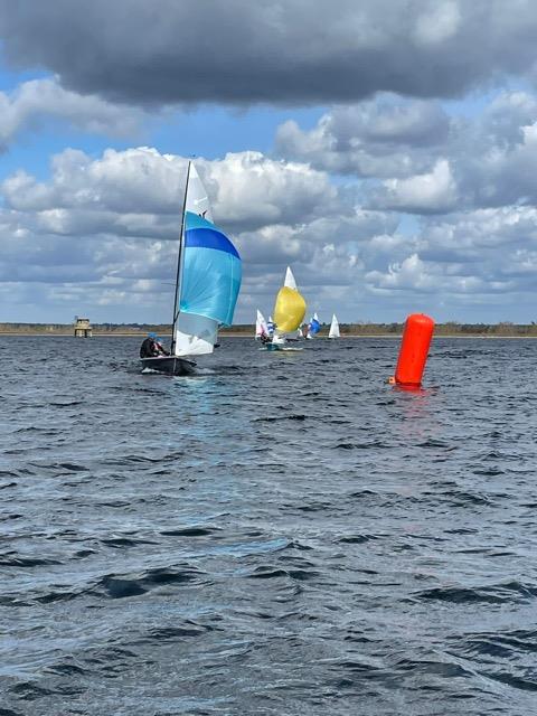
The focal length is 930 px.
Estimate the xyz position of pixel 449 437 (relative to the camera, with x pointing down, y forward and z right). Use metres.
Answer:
(2.11, 24.45, 4.76)

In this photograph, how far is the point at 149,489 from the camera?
15.9 m

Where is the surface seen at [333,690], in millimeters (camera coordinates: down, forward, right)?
(2550, 7113, 501)

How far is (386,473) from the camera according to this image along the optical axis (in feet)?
59.2

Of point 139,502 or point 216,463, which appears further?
point 216,463

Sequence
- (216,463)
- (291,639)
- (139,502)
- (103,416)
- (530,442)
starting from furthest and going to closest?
(103,416), (530,442), (216,463), (139,502), (291,639)

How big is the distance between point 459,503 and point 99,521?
18.5 ft

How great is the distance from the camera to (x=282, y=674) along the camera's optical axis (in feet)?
24.4

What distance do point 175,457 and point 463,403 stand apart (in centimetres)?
1892

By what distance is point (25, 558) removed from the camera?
10969 millimetres

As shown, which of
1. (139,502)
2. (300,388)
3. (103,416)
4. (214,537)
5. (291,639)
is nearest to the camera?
(291,639)

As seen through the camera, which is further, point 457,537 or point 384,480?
point 384,480

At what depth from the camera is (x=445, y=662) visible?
7668 millimetres

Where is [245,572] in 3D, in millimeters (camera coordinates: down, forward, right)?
(2421, 10492, -259)

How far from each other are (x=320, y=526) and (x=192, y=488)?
3608mm

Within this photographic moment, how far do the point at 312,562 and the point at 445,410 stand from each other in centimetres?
2267

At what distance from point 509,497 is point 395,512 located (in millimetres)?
2538

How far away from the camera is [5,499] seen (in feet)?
48.9

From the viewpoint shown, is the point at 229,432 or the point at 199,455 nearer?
the point at 199,455

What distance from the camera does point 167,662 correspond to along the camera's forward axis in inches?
303

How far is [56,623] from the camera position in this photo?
8.68 metres

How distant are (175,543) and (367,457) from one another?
9.28m

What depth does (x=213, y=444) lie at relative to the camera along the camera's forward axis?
22.8 m
